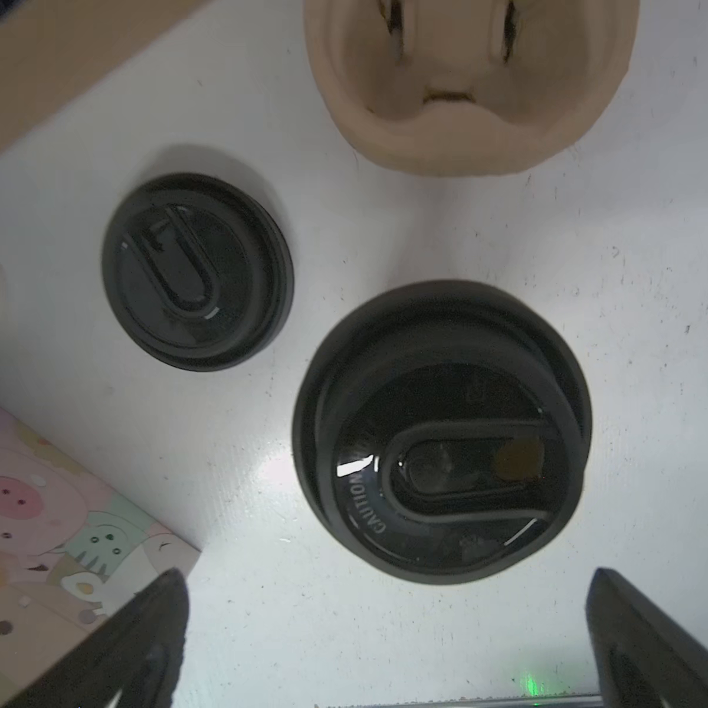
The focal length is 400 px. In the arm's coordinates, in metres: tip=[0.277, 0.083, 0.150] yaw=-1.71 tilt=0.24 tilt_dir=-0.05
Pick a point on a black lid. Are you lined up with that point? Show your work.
Black lid: pixel (194, 246)
Where the gripper would land: (376, 540)
Offset right in the image ≈ -0.083 m
Offset up in the image ≈ 0.078 m
Image right, in the arm's axes = (cos(yaw), sin(yaw)) = (cos(-1.71), sin(-1.71)) = (-0.139, -0.990)
Image up, in the arm's axes = (-sin(yaw), cos(yaw)) = (0.990, -0.139)
Move = offset right × image right + offset up × image up = -0.083 × (-0.139, -0.990) + 0.078 × (0.990, -0.139) = (0.089, 0.071) m
New position = tip + move = (0.277, 0.083) + (0.089, 0.071) = (0.366, 0.154) m
Distance to move = √(0.089² + 0.071²) = 0.114 m
Lined up (within 0.02 m)? 0.114 ≥ 0.02, so no
